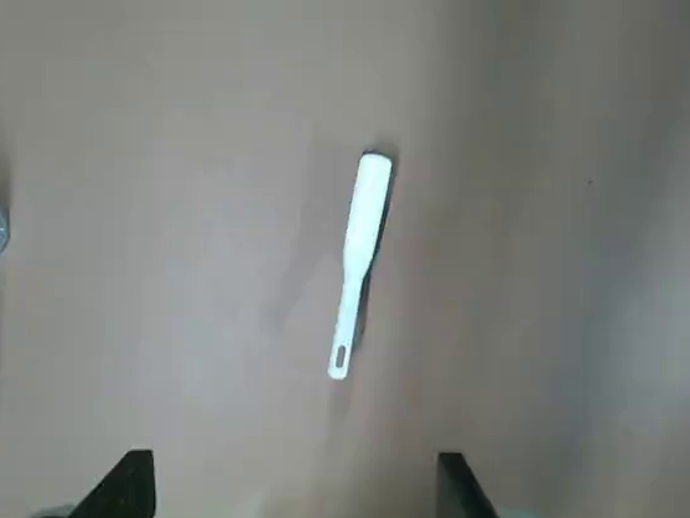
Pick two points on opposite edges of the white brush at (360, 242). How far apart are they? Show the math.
Physical size: about 27.6 cm
Opposite edges: (333, 378), (378, 154)
Size in the image = sqrt((378 - 333)^2 + (378 - 154)^2) = 228 px
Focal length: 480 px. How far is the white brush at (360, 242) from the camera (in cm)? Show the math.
Distance from the camera = focal length * physical size / size in the image = 480 * 27.6 / 228 = 58.1 cm
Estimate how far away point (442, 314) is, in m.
0.66
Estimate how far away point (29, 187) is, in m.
0.63
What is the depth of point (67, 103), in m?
0.61
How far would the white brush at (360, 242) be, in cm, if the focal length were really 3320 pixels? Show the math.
Distance from the camera = focal length * physical size / size in the image = 3320 * 27.6 / 228 = 401.9 cm
